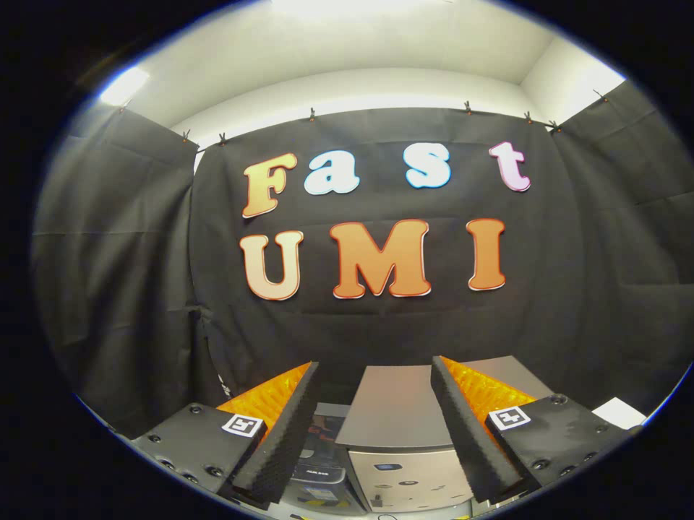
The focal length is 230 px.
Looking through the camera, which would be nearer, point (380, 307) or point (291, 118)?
point (380, 307)

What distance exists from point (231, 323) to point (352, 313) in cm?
62.6

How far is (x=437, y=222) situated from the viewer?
0.85 metres

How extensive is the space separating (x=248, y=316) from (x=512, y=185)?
1.39 meters

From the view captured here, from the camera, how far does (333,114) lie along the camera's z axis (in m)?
0.98

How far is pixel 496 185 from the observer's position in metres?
0.80

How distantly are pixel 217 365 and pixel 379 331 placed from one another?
2.961ft

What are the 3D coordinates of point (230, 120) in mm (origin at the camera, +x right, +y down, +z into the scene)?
(-839, -1084, 1154)

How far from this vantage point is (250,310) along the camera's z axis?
1007 mm

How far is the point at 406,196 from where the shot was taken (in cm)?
88.0

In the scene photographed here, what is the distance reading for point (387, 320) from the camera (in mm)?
878

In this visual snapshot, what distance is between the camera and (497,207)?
0.80 m

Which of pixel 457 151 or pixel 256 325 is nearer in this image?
pixel 457 151

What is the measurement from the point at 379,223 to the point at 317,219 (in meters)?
0.26

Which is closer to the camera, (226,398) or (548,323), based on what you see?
(548,323)

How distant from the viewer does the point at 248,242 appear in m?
1.02

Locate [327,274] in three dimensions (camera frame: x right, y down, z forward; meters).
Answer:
(-0.080, 0.068, 0.932)

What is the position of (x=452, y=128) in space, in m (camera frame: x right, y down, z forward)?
(0.475, -0.729, 0.849)

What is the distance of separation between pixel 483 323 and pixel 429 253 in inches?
16.09

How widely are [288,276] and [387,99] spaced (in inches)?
46.06

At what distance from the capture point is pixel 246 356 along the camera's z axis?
1.01 meters
